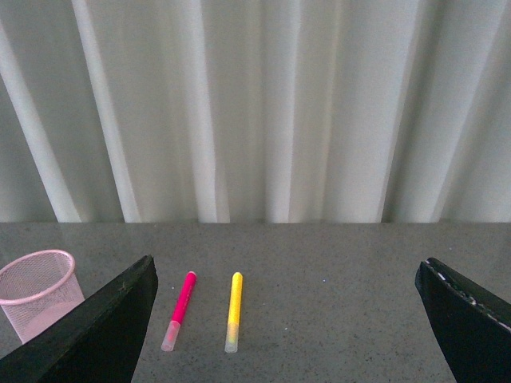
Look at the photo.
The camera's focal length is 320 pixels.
Which way, left or right, would I slide the gripper in a photo edit to move it toward the cup?
Left
Mirror this picture across its horizontal midline: is the cup now right or left of centre?
Left
